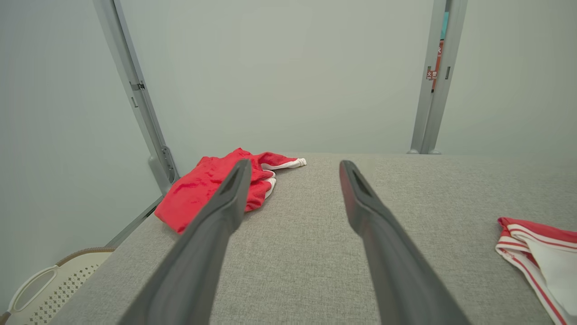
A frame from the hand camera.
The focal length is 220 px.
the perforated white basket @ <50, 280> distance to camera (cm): 50.6
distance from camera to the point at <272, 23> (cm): 65.7
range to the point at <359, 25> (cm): 61.6
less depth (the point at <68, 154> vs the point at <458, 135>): point at <68, 154>
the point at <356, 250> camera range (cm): 25.1
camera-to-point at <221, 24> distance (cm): 68.3
